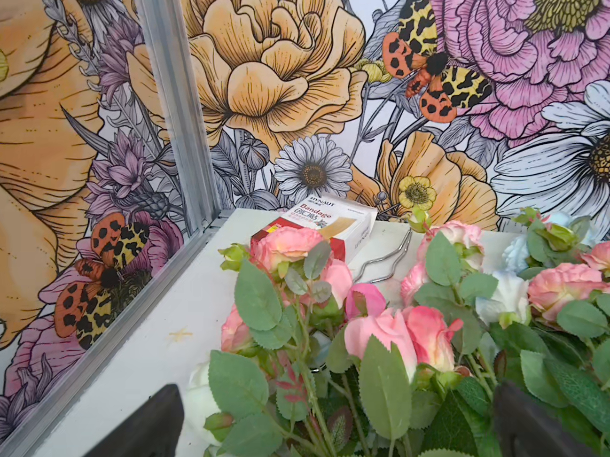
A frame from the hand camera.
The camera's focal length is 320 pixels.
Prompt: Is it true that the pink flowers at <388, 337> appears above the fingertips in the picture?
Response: Yes.

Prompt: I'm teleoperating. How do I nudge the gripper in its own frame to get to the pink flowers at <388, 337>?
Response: Move 34 mm right, 83 mm down and 107 mm forward.

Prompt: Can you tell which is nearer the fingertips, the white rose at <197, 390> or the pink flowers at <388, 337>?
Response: Closest is the pink flowers.

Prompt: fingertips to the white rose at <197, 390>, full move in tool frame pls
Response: The fingertips will meet the white rose at <197, 390> after a gripper-frame move of 106 mm left, 118 mm down and 93 mm forward.

